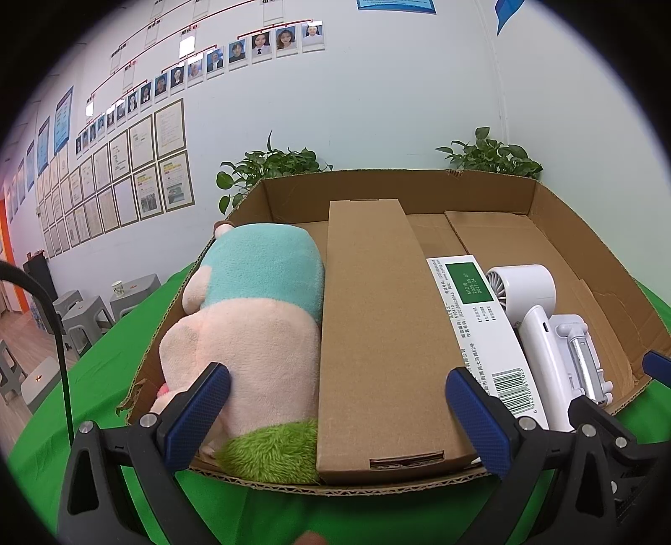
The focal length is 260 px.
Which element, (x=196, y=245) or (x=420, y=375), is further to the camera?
(x=196, y=245)

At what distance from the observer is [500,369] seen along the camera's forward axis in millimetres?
144

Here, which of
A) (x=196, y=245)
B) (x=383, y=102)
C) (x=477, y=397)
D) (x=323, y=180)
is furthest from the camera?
(x=196, y=245)

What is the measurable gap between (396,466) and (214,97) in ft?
4.910

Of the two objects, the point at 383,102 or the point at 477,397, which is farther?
the point at 383,102

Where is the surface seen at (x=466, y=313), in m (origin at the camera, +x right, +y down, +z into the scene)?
(0.103, 0.024, 0.184)

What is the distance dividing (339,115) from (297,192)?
0.917 meters

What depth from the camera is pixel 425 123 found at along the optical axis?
39.29 inches

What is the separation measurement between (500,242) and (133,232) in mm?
1948

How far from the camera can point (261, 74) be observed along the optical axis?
35.90 inches

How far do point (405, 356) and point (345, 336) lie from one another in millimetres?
34

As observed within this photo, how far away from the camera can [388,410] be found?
0.102m

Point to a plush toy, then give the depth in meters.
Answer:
(252,319), 0.123 meters

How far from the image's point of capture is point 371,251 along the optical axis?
0.217m

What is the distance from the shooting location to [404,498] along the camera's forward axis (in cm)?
11.9

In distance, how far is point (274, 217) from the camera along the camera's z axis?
380mm

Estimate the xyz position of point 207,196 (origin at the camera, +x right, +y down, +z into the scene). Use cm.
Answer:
(-68.7, -46.4, 120.8)

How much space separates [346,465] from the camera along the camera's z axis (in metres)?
0.083

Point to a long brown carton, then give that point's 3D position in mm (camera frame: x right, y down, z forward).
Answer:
(378, 327), at (23, 25, 139)
